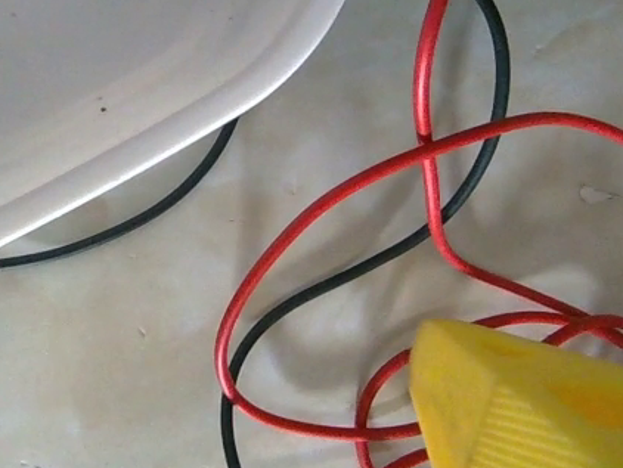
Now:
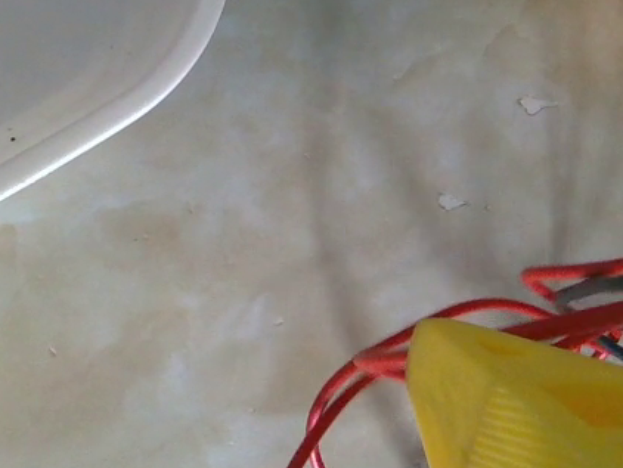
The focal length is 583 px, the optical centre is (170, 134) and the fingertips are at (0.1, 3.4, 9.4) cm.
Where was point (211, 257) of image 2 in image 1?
[309, 243]
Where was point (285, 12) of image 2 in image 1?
out of view
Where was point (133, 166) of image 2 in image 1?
[235, 141]
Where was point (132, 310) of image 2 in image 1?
[224, 294]
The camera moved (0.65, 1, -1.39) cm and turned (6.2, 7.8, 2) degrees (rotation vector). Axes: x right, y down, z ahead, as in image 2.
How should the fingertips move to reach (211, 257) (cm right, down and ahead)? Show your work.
In image 1: (309, 243)
Lens distortion: small
Without the rotation = (309, 243) rotated by (-6.2, -7.8, -2) degrees = (234, 303)
Shift in y = 303 - 257 = 46 px
Pixels from centre = 303 - 134 = 169 px
Depth = (focal length * move down - pixels from centre * move ahead) / shift = (583 * 1 - 169 * (-1.39)) / 46 = (583 - (-234.91)) / 46 = 817.91 / 46 = 17.8 cm
Right of the camera = (x - centre x) * depth / focal length = (211 - 170) * 17.8 / 583 = 1.3 cm
Down from the camera = (y - centre y) * depth / focal length = (257 - 134) * 17.8 / 583 = 3.8 cm
From the fingertips = (right, down, depth) - fingertips = (1.3, 3.8, 17.8) - (0.1, 3.4, 9.4) = (1.2, 0.4, 8.4) cm
Between the fingers? no
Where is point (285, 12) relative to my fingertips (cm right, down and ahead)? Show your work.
In image 1: out of view, so can't triangulate
Depth by eye ~ 19.8 cm
Right of the camera = (x - centre x) * depth / focal length = (285 - 170) * 19.8 / 583 = 3.9 cm
Down from the camera = (y - centre y) * depth / focal length = (12 - 134) * 19.8 / 583 = -4.1 cm
From the fingertips = (right, down, depth) - fingertips = (3.9, -4.1, 19.8) - (0.1, 3.4, 9.4) = (3.8, -7.5, 10.4) cm
Between the fingers? no
